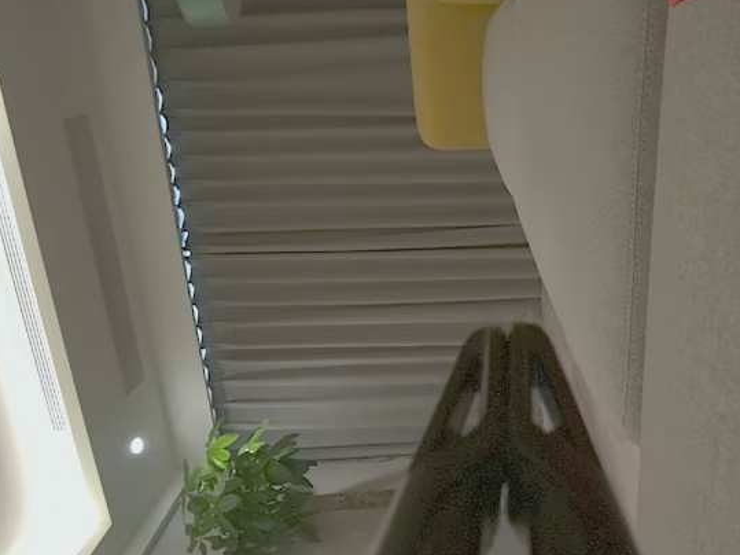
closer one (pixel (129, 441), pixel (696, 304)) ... Pixel (696, 304).
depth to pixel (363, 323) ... 4.08 m.
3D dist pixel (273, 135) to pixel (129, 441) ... 1.90 m.
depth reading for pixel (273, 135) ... 3.79 m.
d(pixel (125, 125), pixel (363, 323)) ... 1.64 m.
